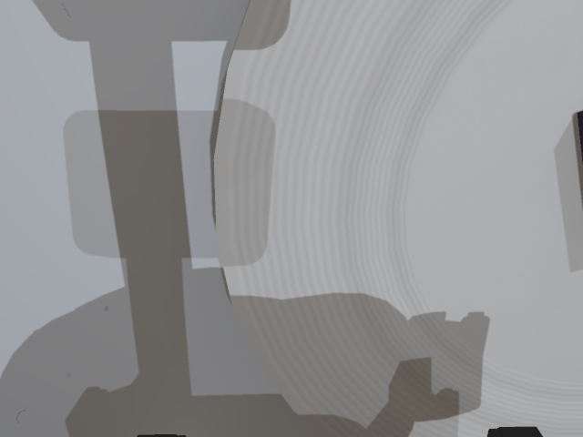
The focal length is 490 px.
[request] Which one's nearer, pixel (282, 334) or pixel (578, 367)?
[reply] Pixel (282, 334).
[request] How much greater is the camera distance to pixel (450, 391) than to pixel (536, 182)? Round it. Write numbers in words.
[reply] Three centimetres.
[request] need distance pixel (536, 182) to pixel (282, 334)
Round it. Write numbers in words.
[reply] Eight centimetres.
[request] Depth estimate for pixel (518, 96), please. Round it. Write numbers in words.
[reply] Twelve centimetres.
